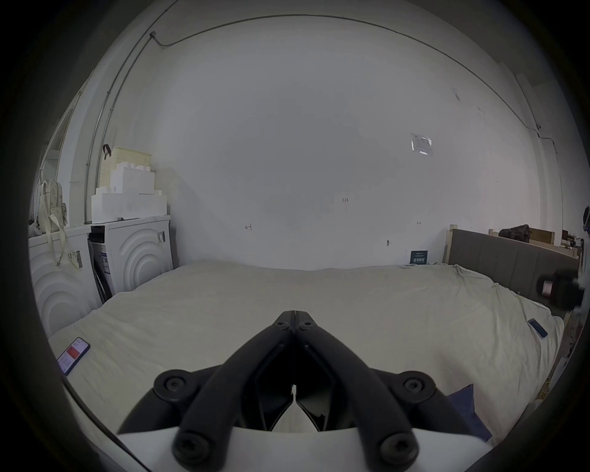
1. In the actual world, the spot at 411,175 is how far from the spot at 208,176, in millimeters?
Measured in 3D, the distance from the spot at 411,175 to the spot at 208,176 is 1481mm.
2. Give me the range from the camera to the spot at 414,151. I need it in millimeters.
The spot at 414,151 appears at a camera distance of 1023mm.
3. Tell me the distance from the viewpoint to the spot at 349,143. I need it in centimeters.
The spot at 349,143 sits 104.1cm from the camera.
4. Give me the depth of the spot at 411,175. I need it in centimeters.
From the lens, the spot at 411,175 is about 105.4cm away.
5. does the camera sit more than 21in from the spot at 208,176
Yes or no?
yes
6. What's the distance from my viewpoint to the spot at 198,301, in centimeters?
The spot at 198,301 is at a depth of 59.7cm.
